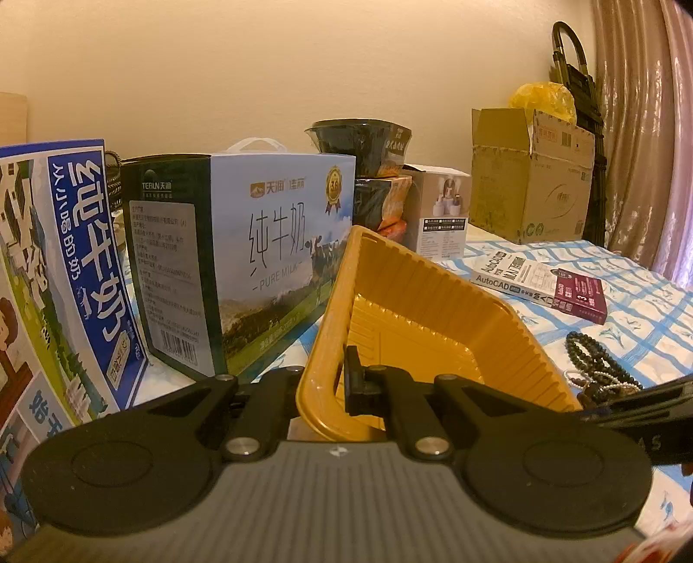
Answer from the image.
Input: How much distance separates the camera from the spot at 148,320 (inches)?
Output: 10.9 inches
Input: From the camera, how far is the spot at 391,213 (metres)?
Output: 0.538 metres
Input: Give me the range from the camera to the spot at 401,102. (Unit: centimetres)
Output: 110.0 centimetres
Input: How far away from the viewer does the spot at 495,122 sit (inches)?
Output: 33.0 inches
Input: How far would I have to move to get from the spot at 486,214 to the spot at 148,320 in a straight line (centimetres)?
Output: 98.5 centimetres
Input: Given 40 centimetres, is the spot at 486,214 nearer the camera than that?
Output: no
